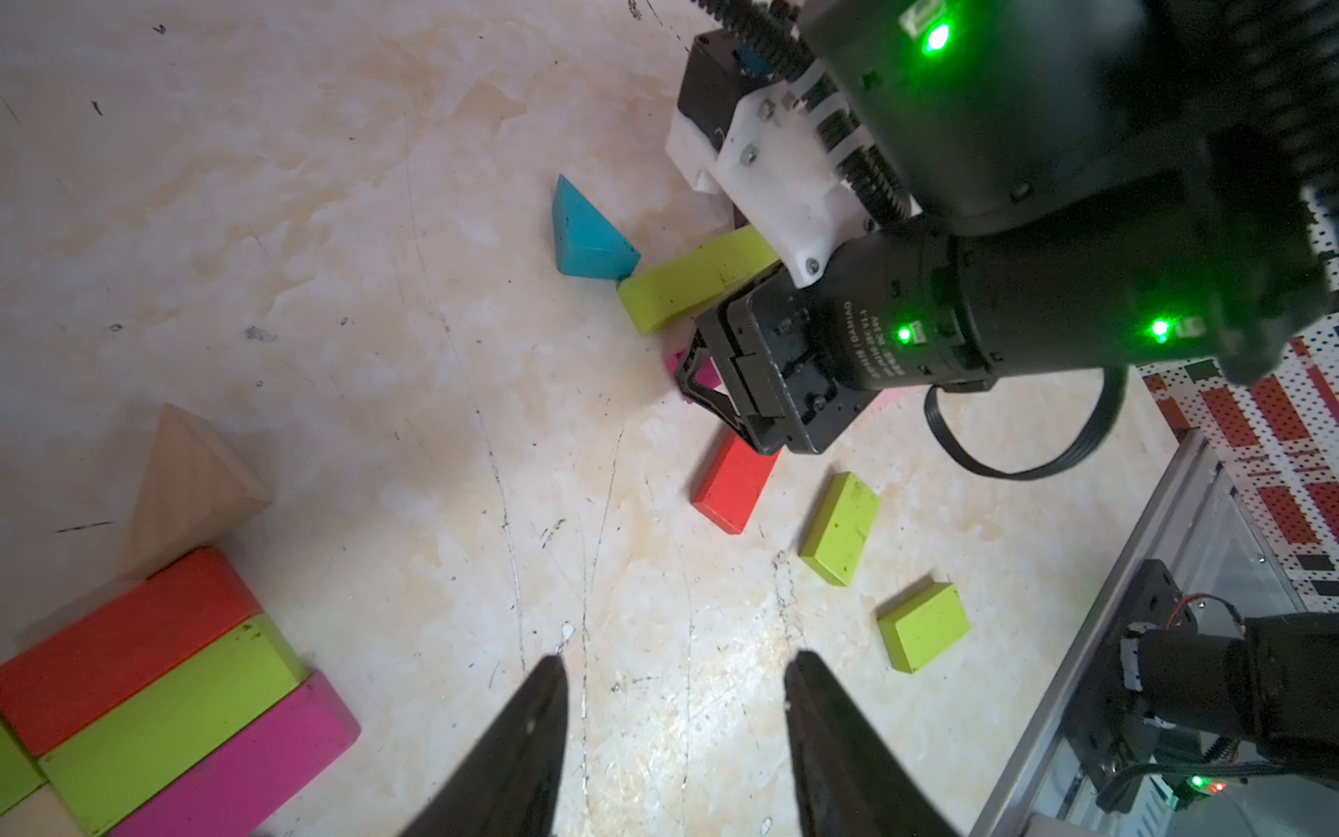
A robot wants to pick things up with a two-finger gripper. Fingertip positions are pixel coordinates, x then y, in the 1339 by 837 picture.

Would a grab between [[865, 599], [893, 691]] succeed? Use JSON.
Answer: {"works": false, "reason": "slips"}

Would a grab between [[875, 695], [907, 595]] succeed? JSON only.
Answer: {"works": false, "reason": "finger_hits_object"}

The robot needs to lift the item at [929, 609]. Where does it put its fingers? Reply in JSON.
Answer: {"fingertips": [[904, 582], [934, 667]]}

